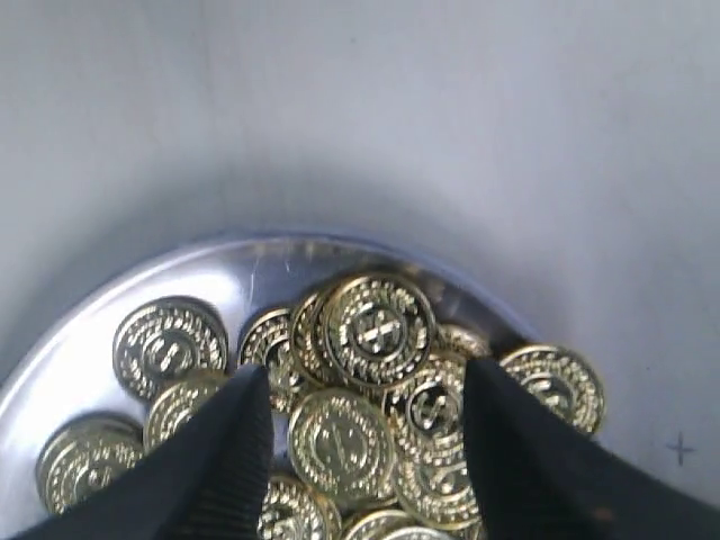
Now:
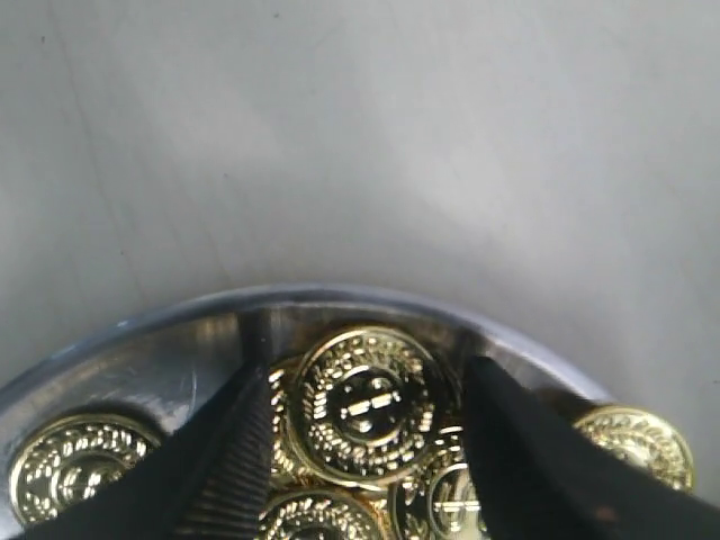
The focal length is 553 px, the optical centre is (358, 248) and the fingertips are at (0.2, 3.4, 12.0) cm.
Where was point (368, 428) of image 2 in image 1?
[378, 349]
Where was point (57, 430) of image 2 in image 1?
[155, 308]
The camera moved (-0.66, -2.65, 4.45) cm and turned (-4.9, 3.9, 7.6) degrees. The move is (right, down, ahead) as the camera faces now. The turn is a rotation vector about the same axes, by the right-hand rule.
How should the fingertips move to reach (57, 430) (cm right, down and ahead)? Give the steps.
In image 1: (155, 308)
Lens distortion: small
Corrected for the turn = (155, 308) rotated by (4.9, -3.9, -7.6) degrees = (120, 291)
Parallax in y = 291 − 430 = -139 px
Pixels from centre = 291 − 248 = 43 px
Depth = (focal length × move down − pixels from centre × move ahead) / parallax = (553 × (-2.65) − 43 × 4.45) / (-139) = (-1465.45 − 191.35) / (-139) = -1656.8 / (-139) = 11.9 cm
Right of the camera = (x − centre x) × depth / focal length = (57 − 358) × 11.9 / 553 = -6.5 cm
Down from the camera = (y − centre y) × depth / focal length = (430 − 248) × 11.9 / 553 = 3.9 cm
Offset = (right, down, depth) − fingertips = (-6.5, 3.9, 11.9) − (0.2, 3.4, 12.0) = (-6.7, 0.5, -0.1) cm
Is that point where the fingertips would close? no
